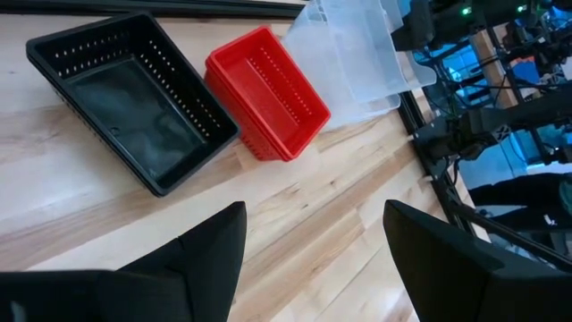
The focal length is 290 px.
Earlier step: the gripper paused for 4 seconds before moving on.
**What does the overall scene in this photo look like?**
Several open plastic containers sit on a light wooden surface, seen from above. Two dark gripper fingers reach in from the bottom edge. Black mechanical equipment and a bright blue area fill the right side.

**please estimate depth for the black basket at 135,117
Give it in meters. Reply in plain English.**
The black basket at 135,117 sits 0.316 m from the camera.

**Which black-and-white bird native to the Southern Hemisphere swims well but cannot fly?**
The penguin

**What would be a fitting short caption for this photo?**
A robot gripper hovers over a wooden tabletop with plastic containers.

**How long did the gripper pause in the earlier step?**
The gripper paused for 4 seconds.

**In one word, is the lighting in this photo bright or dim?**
Bright

